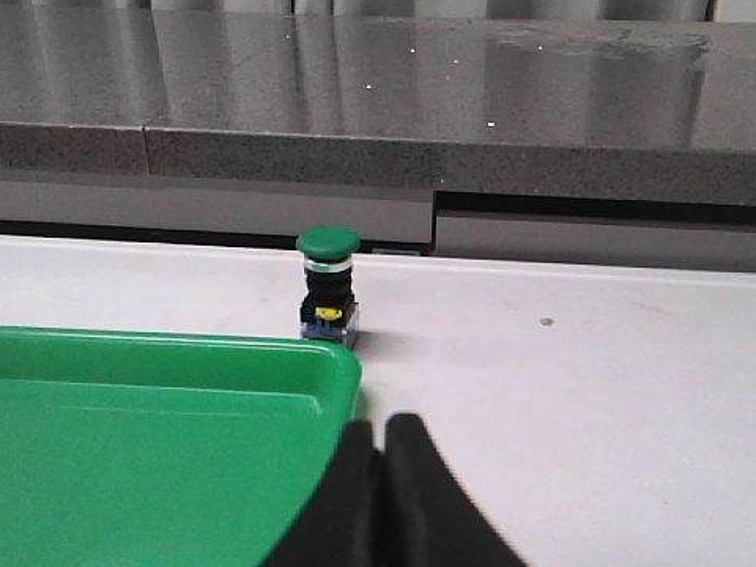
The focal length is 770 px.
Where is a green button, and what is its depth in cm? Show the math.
Location: (323, 243)
Endpoints: (298, 244), (359, 244)
Size in the image = 359 - 298 = 61 px
Physical size ≈ 3.6 cm
Distance from the camera = focal length * physical size / size in the image = 770 * 3.6 / 61 = 45.4 cm
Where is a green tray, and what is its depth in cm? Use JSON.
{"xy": [85, 487], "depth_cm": 37.4}
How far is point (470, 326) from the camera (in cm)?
51.0
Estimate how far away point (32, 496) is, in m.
0.37
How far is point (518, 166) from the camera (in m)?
0.56
